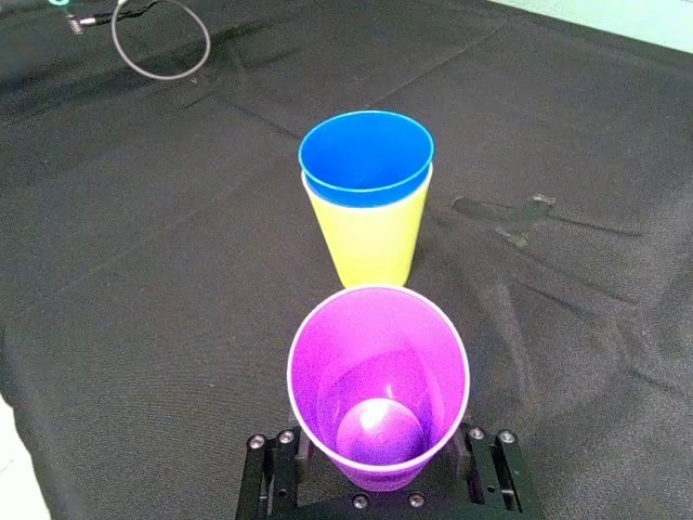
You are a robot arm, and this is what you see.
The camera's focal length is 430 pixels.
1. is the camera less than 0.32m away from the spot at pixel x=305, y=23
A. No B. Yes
A
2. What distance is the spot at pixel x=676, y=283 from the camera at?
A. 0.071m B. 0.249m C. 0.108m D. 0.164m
B
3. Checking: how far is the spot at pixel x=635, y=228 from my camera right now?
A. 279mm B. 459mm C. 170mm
A
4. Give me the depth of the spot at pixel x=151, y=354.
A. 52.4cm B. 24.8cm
B
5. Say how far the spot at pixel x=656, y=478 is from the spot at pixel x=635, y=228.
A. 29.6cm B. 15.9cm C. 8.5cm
B
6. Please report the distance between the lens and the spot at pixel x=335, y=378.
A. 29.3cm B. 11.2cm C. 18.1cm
C
